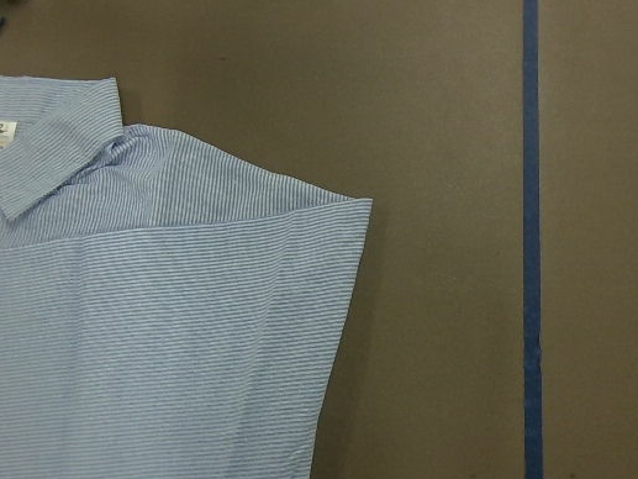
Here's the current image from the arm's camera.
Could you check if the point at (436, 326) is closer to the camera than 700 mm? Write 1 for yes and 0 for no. 1
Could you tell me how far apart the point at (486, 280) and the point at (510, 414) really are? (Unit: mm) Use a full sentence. Measured in 3D, the distance from the point at (486, 280) to the point at (510, 414) is 79 mm.
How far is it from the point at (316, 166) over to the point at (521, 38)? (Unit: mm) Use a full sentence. Between the point at (316, 166) and the point at (521, 38), the distance is 165 mm.
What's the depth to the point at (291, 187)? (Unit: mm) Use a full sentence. In camera coordinates, the point at (291, 187) has a depth of 381 mm.
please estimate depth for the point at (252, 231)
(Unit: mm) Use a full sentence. From the viewpoint of this photo, the point at (252, 231) is 376 mm away.
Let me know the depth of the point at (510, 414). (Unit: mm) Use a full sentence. As far as I can tell, the point at (510, 414) is 329 mm from the camera.
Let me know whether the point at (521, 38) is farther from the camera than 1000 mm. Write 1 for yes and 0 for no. 0
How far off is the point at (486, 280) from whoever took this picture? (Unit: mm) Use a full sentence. The distance from the camera to the point at (486, 280) is 351 mm.
